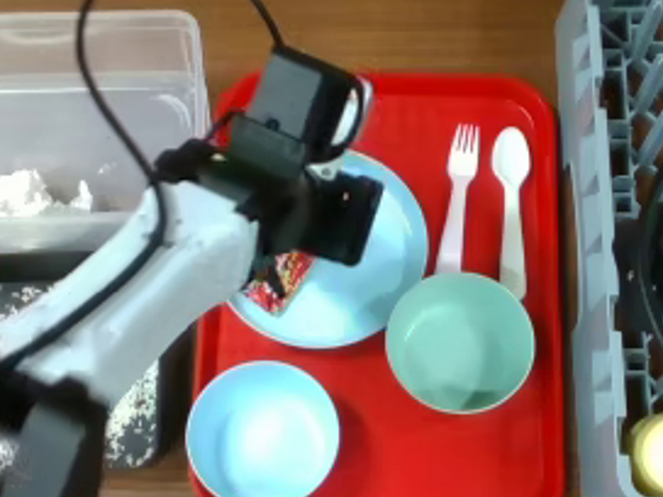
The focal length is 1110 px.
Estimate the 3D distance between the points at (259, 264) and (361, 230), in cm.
19.2
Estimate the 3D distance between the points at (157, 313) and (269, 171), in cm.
14.6
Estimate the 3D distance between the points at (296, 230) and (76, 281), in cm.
18.0
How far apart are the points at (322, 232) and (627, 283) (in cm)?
28.4
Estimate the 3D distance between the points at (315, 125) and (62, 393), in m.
0.302
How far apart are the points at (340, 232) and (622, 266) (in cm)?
26.0
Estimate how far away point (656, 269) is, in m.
0.553
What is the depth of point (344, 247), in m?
0.813
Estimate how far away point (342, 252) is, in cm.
81.3
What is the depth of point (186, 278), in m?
0.563
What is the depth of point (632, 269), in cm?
60.1
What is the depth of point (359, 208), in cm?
80.7
